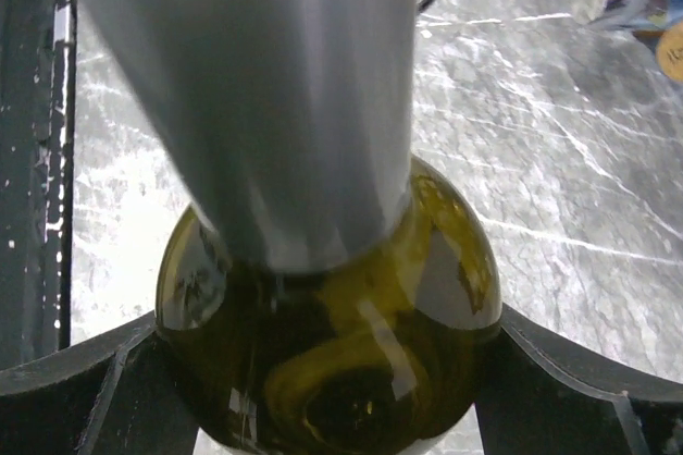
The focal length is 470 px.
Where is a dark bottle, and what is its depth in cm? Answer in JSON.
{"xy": [332, 357], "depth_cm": 8.8}
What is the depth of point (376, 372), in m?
0.090
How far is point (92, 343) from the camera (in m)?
0.098
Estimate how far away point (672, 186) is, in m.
0.338
